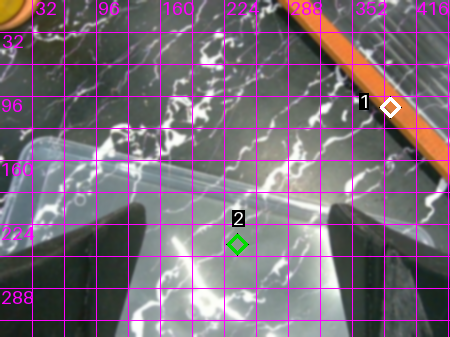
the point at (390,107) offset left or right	Right: 12.8 cm
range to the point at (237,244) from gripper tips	16.3 cm
